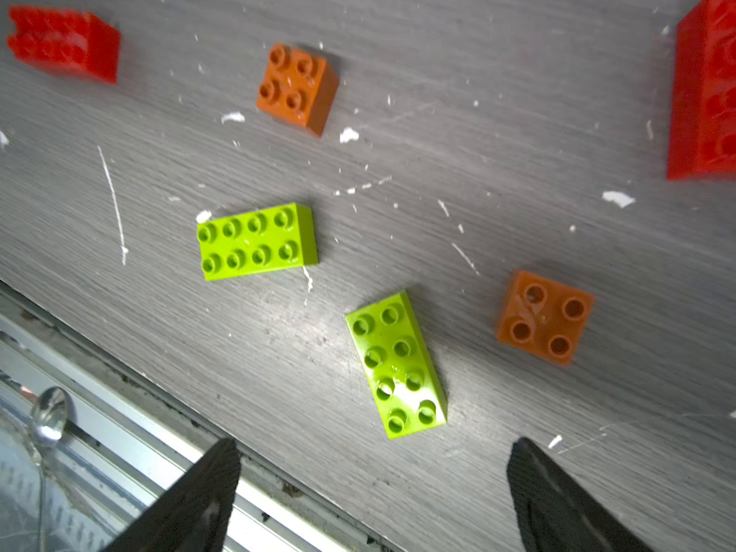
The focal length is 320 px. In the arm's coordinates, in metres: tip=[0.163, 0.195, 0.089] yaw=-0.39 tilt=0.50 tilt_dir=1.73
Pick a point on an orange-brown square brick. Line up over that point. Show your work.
Orange-brown square brick: pixel (544, 315)
Spot straight below the gripper: (414, 380)
Gap right in the picture ≈ 0.056 m
Gap up in the picture ≈ 0.032 m
Picture right, in the arm's axes = (cos(yaw), sin(yaw)) = (cos(-0.39), sin(-0.39)) = (0.925, -0.380)
Picture up, in the arm's axes = (-sin(yaw), cos(yaw)) = (0.380, 0.925)
Move = gap right × picture right + gap up × picture up = 0.056 × (0.925, -0.380) + 0.032 × (0.380, 0.925) = (0.064, 0.008) m
Target = tip + move = (0.163, 0.195) + (0.064, 0.008) = (0.227, 0.203) m
Distance to move = √(0.064² + 0.008²) = 0.064 m
Lined up before the move (within 0.02 m)? 0.064 ≥ 0.02, so no
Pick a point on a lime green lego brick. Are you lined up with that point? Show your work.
Lime green lego brick: pixel (394, 355)
Spot straight below the gripper: (414, 380)
Gap right in the picture ≈ -0.010 m
Gap up in the picture ≈ 0.011 m
Picture right, in the arm's axes = (cos(yaw), sin(yaw)) = (cos(-0.39), sin(-0.39)) = (0.925, -0.380)
Picture up, in the arm's axes = (-sin(yaw), cos(yaw)) = (0.380, 0.925)
Move = gap right × picture right + gap up × picture up = -0.010 × (0.925, -0.380) + 0.011 × (0.380, 0.925) = (-0.005, 0.014) m
Target = tip + move = (0.163, 0.195) + (-0.005, 0.014) = (0.158, 0.209) m
Distance to move = √((-0.005)² + 0.014²) = 0.015 m
Lined up (within 0.02 m)? 0.015 < 0.02, so yes
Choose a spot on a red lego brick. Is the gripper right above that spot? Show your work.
Red lego brick: pixel (61, 41)
Spot straight below the gripper: (414, 380)
Gap right in the picture ≈ -0.223 m
Gap up in the picture ≈ 0.180 m
Picture right, in the arm's axes = (cos(yaw), sin(yaw)) = (cos(-0.39), sin(-0.39)) = (0.925, -0.380)
Picture up, in the arm's axes = (-sin(yaw), cos(yaw)) = (0.380, 0.925)
Move = gap right × picture right + gap up × picture up = -0.223 × (0.925, -0.380) + 0.180 × (0.380, 0.925) = (-0.138, 0.251) m
Target = tip + move = (0.163, 0.195) + (-0.138, 0.251) = (0.025, 0.446) m
Distance to move = √((-0.138)² + 0.251²) = 0.286 m
Lined up (within 0.02 m)? 0.286 ≥ 0.02, so no
